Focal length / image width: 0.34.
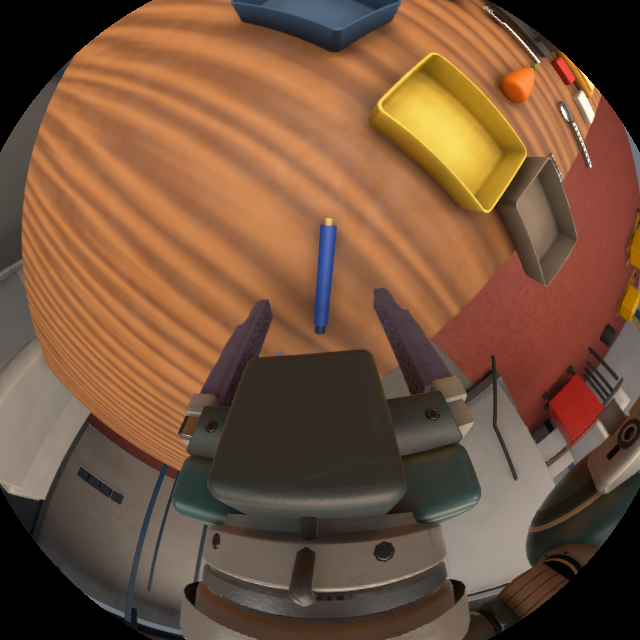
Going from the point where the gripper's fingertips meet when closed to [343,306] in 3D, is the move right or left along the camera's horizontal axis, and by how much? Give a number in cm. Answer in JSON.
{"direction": "right", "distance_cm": 2.5}

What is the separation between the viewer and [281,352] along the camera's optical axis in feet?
0.179

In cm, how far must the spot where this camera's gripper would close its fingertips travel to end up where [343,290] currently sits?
7.4

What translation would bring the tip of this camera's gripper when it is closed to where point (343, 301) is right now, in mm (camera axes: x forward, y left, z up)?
(74, -25, 8)

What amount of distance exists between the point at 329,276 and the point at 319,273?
0.010m

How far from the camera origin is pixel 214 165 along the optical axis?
163 millimetres

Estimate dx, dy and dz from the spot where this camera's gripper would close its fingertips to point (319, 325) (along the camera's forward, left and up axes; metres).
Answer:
(0.072, 0.002, -0.019)

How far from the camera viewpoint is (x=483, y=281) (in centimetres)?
22.4

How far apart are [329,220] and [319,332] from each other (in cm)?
12.2

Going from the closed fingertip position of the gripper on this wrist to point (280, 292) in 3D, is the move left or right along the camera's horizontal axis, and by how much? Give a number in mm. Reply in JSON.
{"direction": "left", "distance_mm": 45}

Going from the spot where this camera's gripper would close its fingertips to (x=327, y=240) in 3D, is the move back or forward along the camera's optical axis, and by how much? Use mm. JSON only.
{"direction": "forward", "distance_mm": 25}

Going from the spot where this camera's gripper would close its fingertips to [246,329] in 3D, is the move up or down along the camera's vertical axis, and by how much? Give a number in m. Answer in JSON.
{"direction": "down", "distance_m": 0.019}

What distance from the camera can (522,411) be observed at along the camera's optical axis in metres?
1.853

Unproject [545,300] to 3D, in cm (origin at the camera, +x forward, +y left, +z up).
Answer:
(103.9, -176.0, 15.2)

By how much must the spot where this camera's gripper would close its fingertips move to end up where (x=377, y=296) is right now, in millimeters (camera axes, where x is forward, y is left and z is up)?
(-17, -40, 4)

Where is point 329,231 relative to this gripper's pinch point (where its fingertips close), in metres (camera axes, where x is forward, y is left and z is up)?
(0.021, -0.007, 0.068)

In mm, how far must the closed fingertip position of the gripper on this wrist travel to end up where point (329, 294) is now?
58

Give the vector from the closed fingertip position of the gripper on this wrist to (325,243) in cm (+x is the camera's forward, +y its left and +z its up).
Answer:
(2.7, -0.4, 5.8)

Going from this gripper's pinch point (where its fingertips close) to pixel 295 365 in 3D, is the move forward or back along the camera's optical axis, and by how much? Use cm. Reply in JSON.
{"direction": "back", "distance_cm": 12.1}
